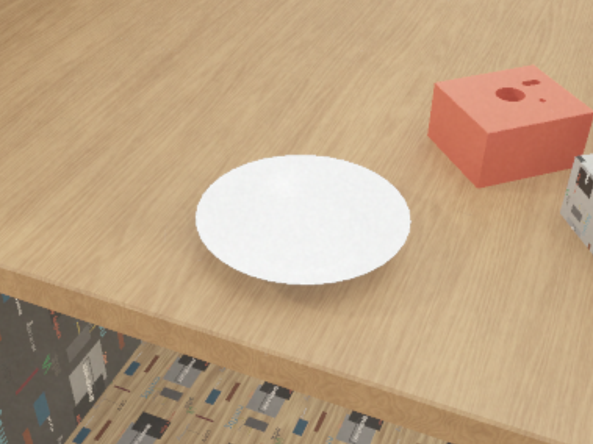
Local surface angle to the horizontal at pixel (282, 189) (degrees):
27
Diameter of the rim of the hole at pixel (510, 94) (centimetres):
2.3
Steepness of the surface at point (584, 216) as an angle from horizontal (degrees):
90
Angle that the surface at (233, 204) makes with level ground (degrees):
27
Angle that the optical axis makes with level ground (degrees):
38
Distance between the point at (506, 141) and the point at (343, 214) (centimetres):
13.2
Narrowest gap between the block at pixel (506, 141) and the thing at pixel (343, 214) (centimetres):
7.1
